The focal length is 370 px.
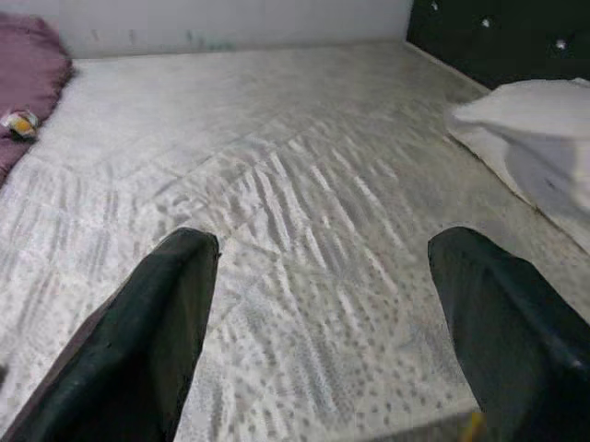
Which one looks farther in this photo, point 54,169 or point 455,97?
point 455,97

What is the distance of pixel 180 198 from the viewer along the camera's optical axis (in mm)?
673

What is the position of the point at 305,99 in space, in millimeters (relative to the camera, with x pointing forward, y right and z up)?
(1009, 28, 316)

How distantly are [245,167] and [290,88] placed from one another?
1.379ft

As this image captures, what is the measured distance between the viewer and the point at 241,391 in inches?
16.27

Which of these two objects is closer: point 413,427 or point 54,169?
point 413,427

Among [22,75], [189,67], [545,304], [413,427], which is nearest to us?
[545,304]

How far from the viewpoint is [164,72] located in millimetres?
1134

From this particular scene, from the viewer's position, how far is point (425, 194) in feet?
2.30

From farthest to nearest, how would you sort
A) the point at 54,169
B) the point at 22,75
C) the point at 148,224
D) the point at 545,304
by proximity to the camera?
the point at 22,75 > the point at 54,169 > the point at 148,224 > the point at 545,304

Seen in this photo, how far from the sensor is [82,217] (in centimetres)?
62.6

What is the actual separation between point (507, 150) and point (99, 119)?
89.3 cm

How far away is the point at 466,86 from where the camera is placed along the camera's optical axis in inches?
44.13

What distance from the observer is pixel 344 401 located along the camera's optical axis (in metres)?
0.41

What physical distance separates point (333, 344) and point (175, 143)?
0.57 m

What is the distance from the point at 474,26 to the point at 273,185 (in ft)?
2.83

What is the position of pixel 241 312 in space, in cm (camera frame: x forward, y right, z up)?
(49.0, -7.0, -12.4)

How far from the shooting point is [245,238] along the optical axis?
595 mm

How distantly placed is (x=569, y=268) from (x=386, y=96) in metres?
0.65

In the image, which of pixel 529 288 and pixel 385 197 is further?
pixel 385 197

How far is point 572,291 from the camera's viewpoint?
53.8cm

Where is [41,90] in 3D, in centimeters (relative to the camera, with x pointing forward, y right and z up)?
(94.2, -63.5, 31.8)

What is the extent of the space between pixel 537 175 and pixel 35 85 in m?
1.15
